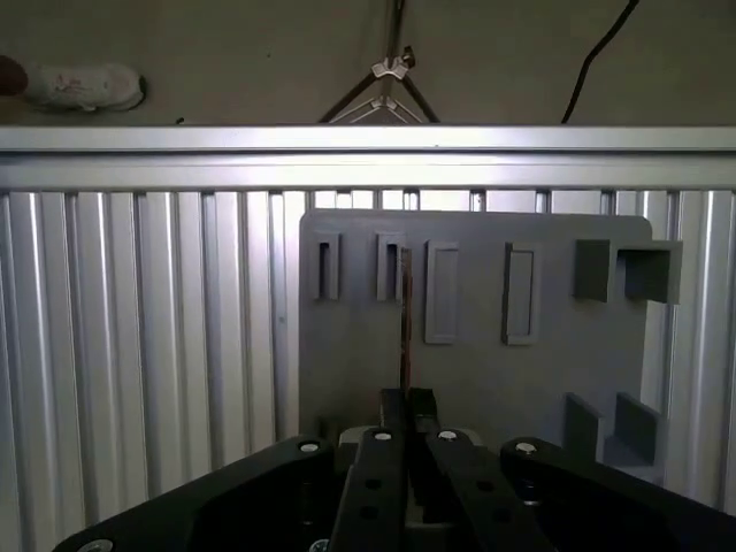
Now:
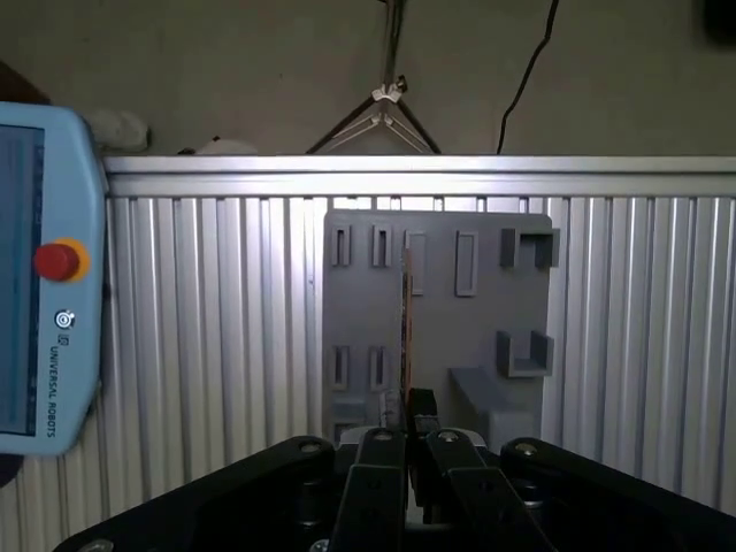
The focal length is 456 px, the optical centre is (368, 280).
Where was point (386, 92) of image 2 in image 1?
[390, 67]
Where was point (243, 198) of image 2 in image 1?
[175, 192]
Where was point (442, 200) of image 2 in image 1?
[482, 195]
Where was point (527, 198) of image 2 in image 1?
[613, 192]
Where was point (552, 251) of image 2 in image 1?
[668, 277]
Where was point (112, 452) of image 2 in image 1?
out of view
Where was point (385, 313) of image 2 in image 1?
[396, 370]
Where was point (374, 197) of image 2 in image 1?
[378, 190]
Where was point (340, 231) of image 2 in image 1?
[325, 245]
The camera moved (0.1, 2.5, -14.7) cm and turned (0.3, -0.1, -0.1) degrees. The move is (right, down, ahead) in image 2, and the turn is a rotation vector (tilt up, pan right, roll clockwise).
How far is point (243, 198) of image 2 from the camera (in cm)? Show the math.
Same point in image 1: (175, 192)
Lens distortion: small
Without the rotation = (175, 192) rotated by (-0.3, 0.1, 0.1) degrees = (176, 194)
Parallax in x = 176 - 243 = -67 px
Pixels from centre = 176 - 368 = -192 px
Depth = (focal length * move right - pixels from centre * move ahead) / parallax = (456 * 0.1 - (-192) * (-14.7)) / (-67) = (45.6 - 2822.4) / (-67) = -2776.8 / (-67) = 41.4 cm
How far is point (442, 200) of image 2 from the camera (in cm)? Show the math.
Same point in image 1: (482, 195)
Lens distortion: small
Without the rotation = (482, 195) rotated by (-0.3, 0.1, 0.1) degrees = (483, 198)
Parallax in x = 483 - 442 = 41 px
Pixels from centre = 483 - 368 = 115 px
Depth = (focal length * move right - pixels from centre * move ahead) / parallax = (456 * 0.1 - 115 * (-14.7)) / 41 = (45.6 - (-1690.5)) / 41 = 1736.1 / 41 = 42.3 cm
